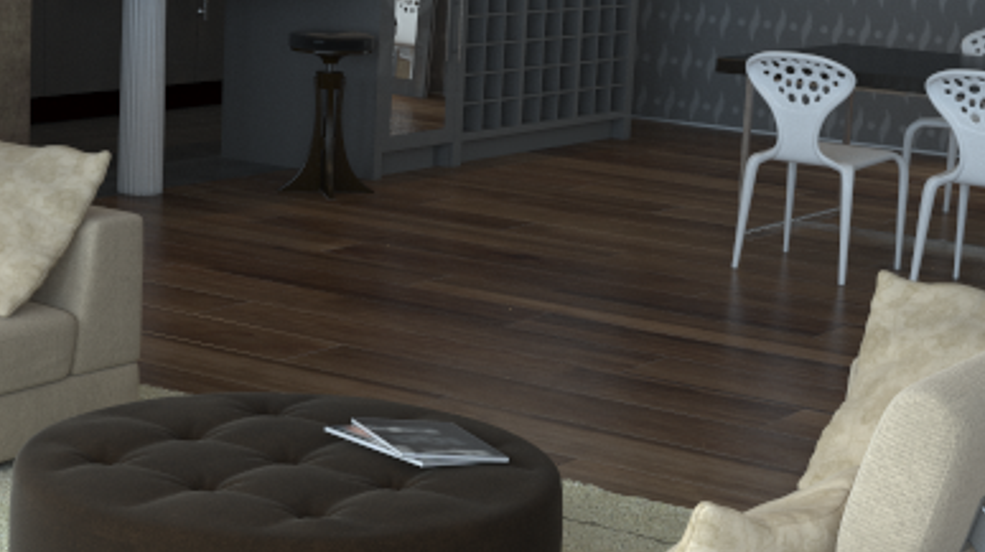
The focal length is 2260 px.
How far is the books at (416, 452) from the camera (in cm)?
438.6
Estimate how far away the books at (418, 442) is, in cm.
439.4
